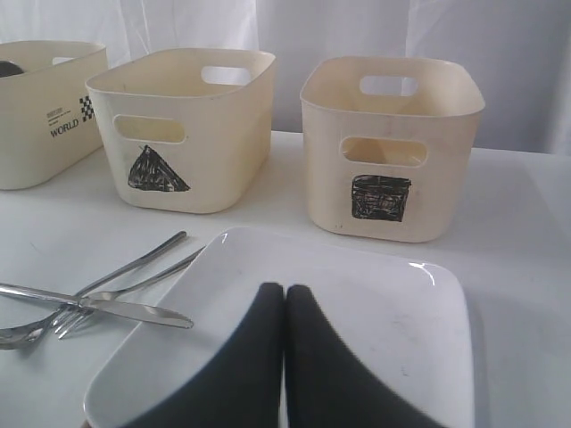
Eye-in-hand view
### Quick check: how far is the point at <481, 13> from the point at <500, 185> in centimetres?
23.0 centimeters

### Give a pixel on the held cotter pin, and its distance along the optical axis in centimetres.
no held cotter pin visible

